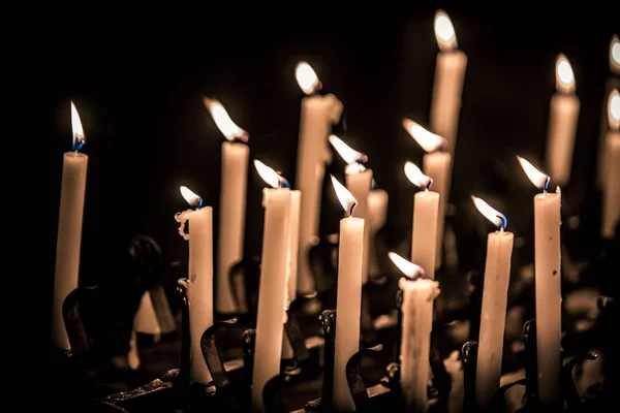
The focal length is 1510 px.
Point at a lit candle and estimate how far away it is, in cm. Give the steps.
Location: (547, 287)
Opposite edges: (543, 173), (551, 407)
Size in pixels = sqrt((551 - 543)**2 + (407 - 173)**2) = 234 px
True size ~ 13.6 cm
Distance from the camera = focal length * true size / size in pixels = 1510 * 13.6 / 234 = 87.8 cm
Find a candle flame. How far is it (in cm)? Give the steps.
Location: (76, 129)
Opposite edges: (72, 102), (79, 150)
Size in pixels = sqrt((79 - 72)**2 + (150 - 102)**2) = 49 px
True size ~ 3.0 cm
Distance from the camera = focal length * true size / size in pixels = 1510 * 3.0 / 49 = 92.4 cm
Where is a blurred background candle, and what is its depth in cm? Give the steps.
Location: (68, 230)
Opposite edges: (58, 348), (72, 102)
Size in pixels = sqrt((72 - 58)**2 + (348 - 102)**2) = 246 px
True size ~ 15.2 cm
Distance from the camera = focal length * true size / size in pixels = 1510 * 15.2 / 246 = 93.3 cm
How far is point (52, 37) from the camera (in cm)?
113.2
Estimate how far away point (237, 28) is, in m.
1.25
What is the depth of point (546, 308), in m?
0.88
